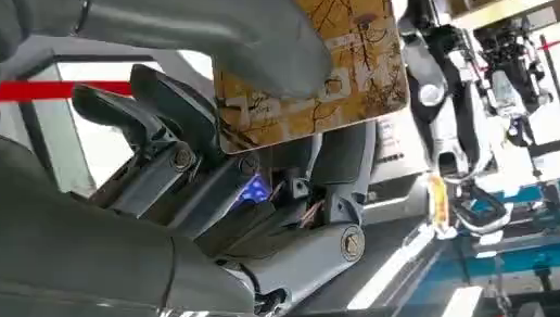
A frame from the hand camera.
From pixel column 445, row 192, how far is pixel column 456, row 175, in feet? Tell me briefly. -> roughly 0.8 ft
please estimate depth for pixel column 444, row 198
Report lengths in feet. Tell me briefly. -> Pixel column 444, row 198 sits about 6.6 ft away.
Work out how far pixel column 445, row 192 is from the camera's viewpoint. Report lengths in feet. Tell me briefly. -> That's 6.6 ft.
